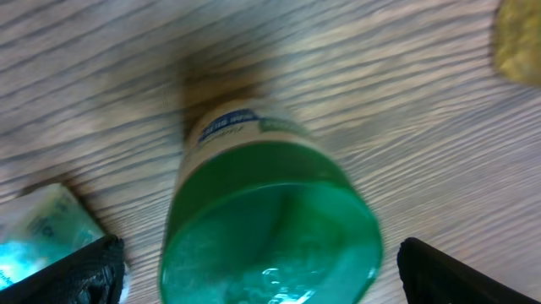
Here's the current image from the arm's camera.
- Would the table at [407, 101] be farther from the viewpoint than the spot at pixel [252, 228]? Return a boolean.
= true
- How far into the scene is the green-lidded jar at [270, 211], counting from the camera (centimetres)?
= 6.8
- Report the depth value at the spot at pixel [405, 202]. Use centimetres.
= 19.0
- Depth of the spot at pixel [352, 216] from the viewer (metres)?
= 0.072
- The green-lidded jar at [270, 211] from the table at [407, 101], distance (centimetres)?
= 12.8
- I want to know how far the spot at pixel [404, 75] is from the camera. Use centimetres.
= 15.1
